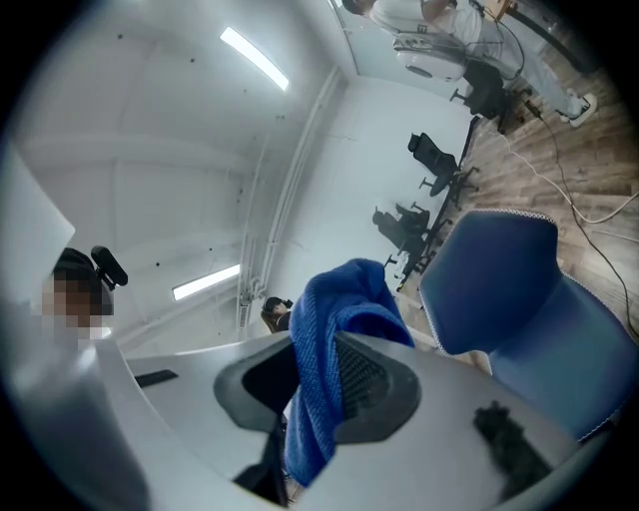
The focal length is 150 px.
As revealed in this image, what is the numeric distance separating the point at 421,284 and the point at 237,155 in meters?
3.29

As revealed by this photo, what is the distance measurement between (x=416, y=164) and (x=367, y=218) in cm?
126.5

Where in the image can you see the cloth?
(318,349)

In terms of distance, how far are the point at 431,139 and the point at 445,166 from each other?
78.6cm

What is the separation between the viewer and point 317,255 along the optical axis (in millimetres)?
3214

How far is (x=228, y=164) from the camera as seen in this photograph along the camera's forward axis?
2.20 metres

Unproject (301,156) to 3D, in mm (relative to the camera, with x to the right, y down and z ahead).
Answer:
(-370, -1760, 2327)

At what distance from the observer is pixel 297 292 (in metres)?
3.70

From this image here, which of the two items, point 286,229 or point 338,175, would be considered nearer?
point 338,175

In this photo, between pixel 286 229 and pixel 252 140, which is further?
pixel 286 229

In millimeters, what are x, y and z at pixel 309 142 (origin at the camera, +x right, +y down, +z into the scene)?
(-233, -2025, 2272)

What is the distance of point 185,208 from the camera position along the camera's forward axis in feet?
6.16

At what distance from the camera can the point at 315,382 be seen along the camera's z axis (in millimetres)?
77

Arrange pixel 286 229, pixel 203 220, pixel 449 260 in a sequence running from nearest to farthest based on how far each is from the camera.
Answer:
pixel 449 260 → pixel 203 220 → pixel 286 229

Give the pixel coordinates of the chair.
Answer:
(509, 289)

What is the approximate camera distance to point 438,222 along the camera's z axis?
2.10m

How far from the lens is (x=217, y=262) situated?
112.34 inches

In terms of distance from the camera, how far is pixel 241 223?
3.07 meters

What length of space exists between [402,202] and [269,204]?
2715 mm
